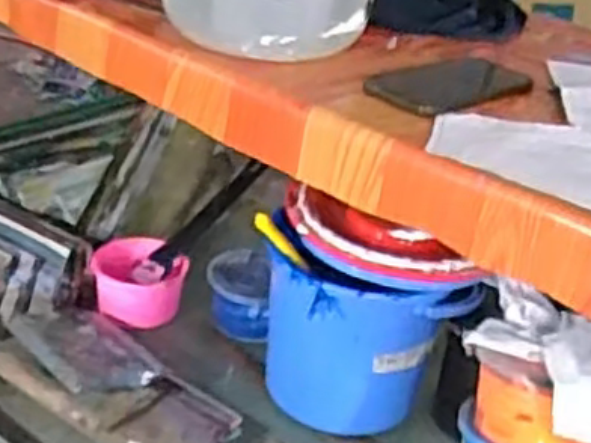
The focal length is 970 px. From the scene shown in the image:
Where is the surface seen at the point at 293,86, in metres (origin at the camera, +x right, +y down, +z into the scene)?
(-0.002, -0.124, 0.895)

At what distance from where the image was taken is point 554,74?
982 mm

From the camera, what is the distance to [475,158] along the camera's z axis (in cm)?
76.1

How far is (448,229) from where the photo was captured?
0.773m

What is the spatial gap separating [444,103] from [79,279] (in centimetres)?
52.6

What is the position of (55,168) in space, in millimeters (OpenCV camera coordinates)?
(-332, -74, 1331)

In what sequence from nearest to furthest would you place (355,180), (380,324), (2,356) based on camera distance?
(355,180), (380,324), (2,356)

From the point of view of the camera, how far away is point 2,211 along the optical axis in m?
1.243

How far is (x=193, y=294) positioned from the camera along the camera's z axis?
1.257 metres

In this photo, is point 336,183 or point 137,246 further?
point 137,246

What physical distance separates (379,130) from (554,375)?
0.270 meters

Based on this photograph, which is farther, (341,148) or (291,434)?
(291,434)

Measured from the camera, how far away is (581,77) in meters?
0.975

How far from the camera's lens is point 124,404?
1006 millimetres

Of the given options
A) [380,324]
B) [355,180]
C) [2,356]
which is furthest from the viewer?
[2,356]

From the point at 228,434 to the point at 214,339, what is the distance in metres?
0.172

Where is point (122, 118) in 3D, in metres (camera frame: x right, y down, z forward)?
(-0.260, -0.156, 1.457)

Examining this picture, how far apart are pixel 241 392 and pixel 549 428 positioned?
38.5cm

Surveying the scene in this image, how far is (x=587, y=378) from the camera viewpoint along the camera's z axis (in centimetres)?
88.1

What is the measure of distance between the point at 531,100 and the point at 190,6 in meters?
0.332

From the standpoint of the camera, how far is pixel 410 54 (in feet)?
3.311

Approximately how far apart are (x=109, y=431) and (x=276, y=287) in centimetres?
22.6

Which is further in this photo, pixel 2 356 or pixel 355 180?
pixel 2 356
